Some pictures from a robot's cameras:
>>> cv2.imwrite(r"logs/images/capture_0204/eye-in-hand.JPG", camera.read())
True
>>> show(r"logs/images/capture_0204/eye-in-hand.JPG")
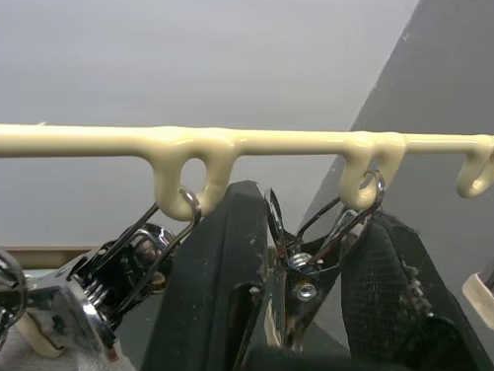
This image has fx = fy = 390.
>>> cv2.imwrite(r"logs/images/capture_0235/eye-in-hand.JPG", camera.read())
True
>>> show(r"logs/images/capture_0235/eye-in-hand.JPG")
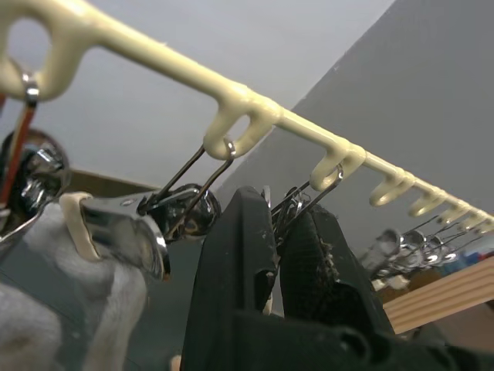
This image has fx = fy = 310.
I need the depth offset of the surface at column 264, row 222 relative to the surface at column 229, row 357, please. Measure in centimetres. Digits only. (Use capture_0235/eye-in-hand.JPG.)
3.1
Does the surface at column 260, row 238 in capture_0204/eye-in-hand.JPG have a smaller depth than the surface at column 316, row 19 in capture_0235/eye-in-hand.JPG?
Yep
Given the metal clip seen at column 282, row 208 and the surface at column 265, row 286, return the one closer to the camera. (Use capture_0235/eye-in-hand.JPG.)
surface at column 265, row 286
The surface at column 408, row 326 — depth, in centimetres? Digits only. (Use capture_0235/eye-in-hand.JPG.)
47.5
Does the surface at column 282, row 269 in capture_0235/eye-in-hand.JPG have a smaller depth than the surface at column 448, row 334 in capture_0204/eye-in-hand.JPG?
Nope
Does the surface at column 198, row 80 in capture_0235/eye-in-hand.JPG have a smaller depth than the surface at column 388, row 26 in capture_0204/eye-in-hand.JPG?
Yep
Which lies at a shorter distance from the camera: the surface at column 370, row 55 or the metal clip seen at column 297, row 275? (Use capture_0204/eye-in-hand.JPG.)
metal clip seen at column 297, row 275
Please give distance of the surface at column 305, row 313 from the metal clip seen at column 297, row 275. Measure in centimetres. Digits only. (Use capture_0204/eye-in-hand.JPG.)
0.9
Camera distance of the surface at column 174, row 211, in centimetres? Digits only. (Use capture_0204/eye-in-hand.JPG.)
8.9
